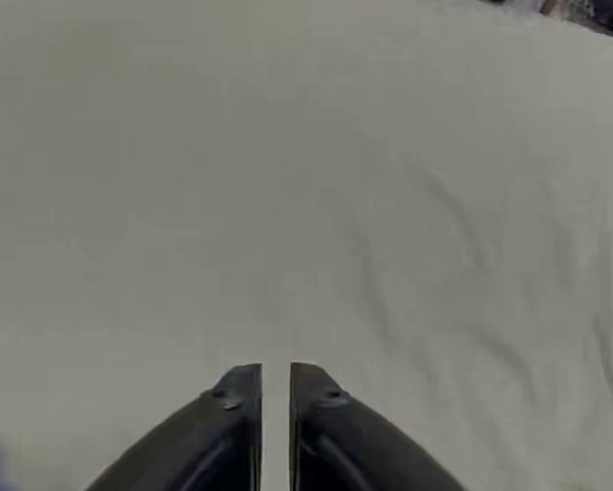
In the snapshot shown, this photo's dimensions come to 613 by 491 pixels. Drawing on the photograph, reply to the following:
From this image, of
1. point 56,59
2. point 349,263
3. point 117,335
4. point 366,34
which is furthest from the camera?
point 366,34

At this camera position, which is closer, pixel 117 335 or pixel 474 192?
pixel 117 335

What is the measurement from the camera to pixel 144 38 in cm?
48.0

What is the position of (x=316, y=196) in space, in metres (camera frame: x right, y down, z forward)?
(0.009, -0.041, 0.368)

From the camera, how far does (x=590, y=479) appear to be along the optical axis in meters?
0.25

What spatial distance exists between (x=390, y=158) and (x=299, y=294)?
7.40 inches

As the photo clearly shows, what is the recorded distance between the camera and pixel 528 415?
279 millimetres

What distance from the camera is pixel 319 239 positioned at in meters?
0.34

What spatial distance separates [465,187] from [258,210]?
212mm

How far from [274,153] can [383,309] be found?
173 millimetres

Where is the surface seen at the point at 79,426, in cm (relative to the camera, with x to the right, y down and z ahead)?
(-12.5, 10.8, 21.8)

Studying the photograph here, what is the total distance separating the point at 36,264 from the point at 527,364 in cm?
36.4

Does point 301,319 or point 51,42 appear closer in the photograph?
point 301,319

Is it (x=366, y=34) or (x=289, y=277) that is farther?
(x=366, y=34)

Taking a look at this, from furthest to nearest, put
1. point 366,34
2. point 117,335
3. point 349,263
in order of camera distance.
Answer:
point 366,34 → point 349,263 → point 117,335

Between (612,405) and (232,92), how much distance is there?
18.37 inches

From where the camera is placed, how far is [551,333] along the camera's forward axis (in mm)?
327

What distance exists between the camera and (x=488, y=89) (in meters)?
0.57

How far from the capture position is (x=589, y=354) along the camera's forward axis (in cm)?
31.9

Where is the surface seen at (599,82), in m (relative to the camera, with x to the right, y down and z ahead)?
(0.592, -0.296, 0.709)

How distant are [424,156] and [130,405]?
35.2 centimetres

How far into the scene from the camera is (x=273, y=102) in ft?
1.45

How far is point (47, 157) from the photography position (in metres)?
0.33
